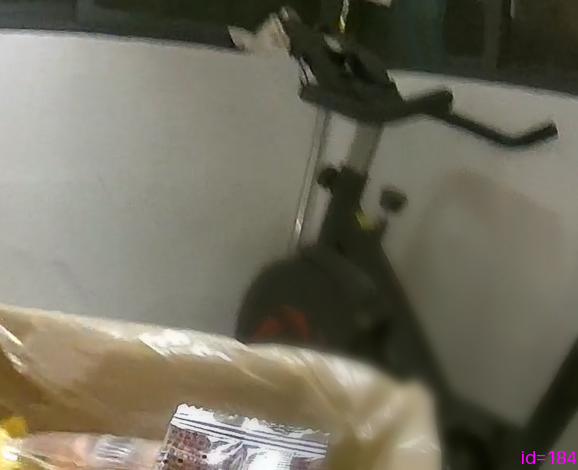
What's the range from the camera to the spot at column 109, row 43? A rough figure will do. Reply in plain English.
Approximately 1.2 m.
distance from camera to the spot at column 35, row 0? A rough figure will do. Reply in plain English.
Close to 1.2 m.
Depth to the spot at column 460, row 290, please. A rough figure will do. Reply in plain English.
The spot at column 460, row 290 sits about 1.4 m away.
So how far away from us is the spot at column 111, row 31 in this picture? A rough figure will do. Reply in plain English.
Somewhere near 1.3 m.
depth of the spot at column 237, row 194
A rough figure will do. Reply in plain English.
Maybe 1.5 m.
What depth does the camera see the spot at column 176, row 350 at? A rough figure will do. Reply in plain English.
0.3 m.
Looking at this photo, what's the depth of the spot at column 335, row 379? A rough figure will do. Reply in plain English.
Looks like 0.3 m.
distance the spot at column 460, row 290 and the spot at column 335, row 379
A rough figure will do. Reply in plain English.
Looks like 1.1 m.
